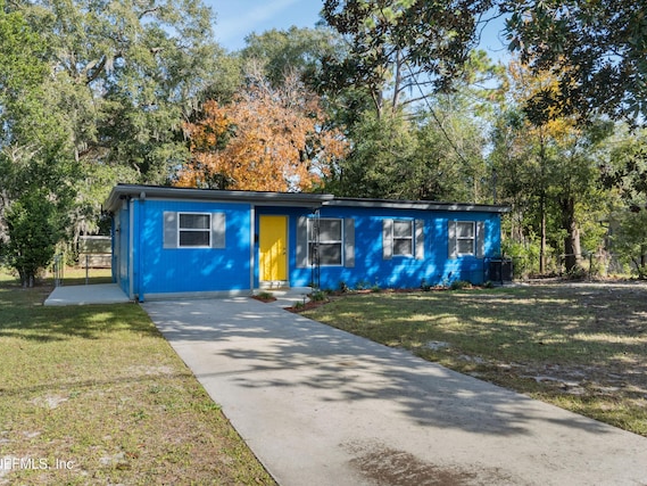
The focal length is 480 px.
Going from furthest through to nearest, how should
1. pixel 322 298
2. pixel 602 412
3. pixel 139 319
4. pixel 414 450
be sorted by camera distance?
pixel 322 298
pixel 139 319
pixel 602 412
pixel 414 450

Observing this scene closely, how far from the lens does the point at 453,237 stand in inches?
604

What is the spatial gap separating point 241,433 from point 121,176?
74.3 ft

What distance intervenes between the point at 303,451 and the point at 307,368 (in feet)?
6.97

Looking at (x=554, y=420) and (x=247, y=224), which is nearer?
(x=554, y=420)

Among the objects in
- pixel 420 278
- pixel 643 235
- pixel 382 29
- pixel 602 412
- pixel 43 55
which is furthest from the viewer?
pixel 43 55

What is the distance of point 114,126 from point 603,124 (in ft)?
74.3

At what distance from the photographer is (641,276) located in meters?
18.0

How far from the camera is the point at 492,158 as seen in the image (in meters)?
20.5

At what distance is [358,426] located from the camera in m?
3.69

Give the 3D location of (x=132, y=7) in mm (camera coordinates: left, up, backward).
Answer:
(10500, 12931, -26166)

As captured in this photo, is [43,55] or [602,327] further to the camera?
[43,55]

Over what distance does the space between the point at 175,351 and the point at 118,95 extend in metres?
23.3

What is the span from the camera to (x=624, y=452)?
3.27 metres

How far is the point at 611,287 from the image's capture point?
46.9 ft

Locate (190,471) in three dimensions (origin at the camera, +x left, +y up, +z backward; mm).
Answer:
(813, -1396, -2918)

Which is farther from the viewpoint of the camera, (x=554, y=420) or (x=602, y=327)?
(x=602, y=327)

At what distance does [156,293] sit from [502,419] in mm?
8774

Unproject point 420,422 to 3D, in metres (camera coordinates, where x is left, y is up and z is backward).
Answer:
(-0.75, -1.40, -3.77)

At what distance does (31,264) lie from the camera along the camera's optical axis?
552 inches

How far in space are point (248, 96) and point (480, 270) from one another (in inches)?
573

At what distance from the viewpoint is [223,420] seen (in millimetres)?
3772

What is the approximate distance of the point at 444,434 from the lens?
11.6 feet
